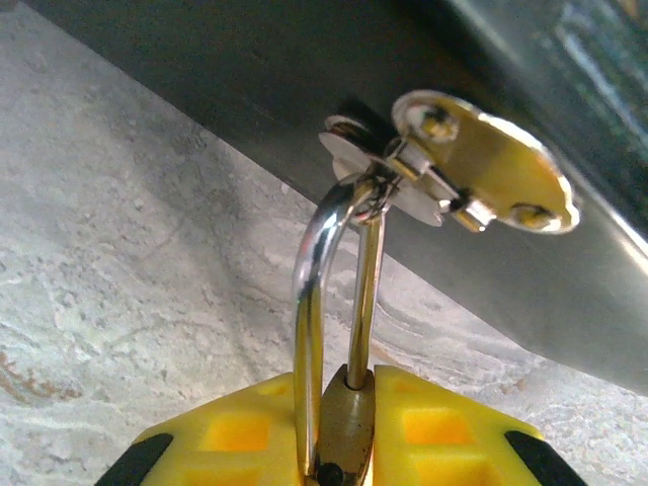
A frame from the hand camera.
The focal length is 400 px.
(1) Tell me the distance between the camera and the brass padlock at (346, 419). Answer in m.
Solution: 0.08 m
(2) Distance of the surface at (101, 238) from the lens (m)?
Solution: 0.10 m
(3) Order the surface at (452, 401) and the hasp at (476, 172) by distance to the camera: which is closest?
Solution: the hasp at (476, 172)
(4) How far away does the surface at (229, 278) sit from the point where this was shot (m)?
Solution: 0.11 m
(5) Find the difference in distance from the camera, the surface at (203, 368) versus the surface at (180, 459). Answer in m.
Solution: 0.05 m
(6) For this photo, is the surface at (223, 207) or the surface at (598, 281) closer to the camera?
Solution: the surface at (598, 281)
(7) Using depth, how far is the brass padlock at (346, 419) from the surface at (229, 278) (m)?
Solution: 0.05 m
